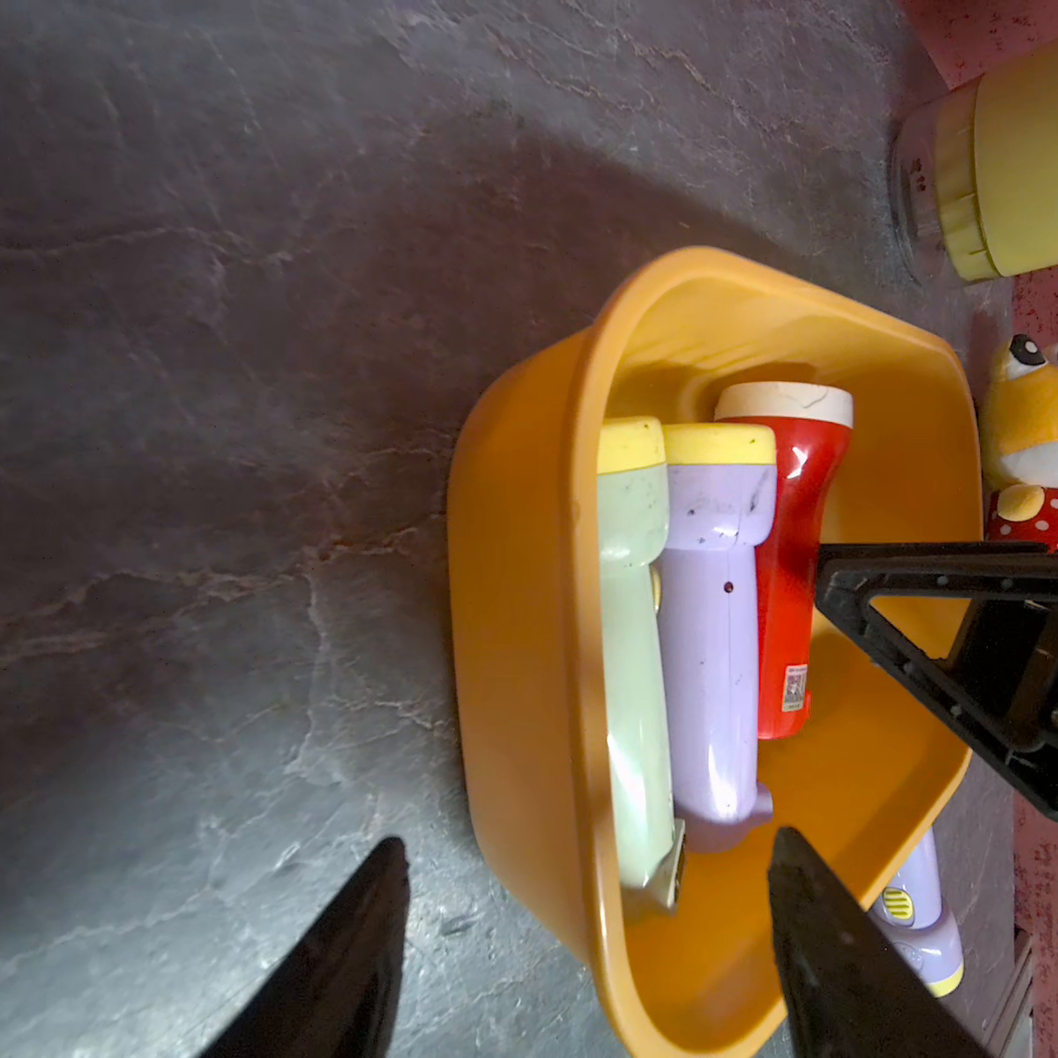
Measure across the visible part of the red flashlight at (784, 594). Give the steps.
Physical size ≈ 11.2 cm
Edge pixels: (784, 382), (784, 737)
Size in pixels = 737 - 382 = 355 px
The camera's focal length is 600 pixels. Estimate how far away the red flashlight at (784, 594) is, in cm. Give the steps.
Depth = focal length · physical size / size in pixels = 600 · 11.2 / 355 = 18.9 cm
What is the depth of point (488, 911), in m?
0.161
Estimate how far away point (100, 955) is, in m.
0.106
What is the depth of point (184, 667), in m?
0.115
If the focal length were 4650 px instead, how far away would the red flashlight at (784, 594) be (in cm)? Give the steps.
Depth = focal length · physical size / size in pixels = 4650 · 11.2 / 355 = 146.7 cm
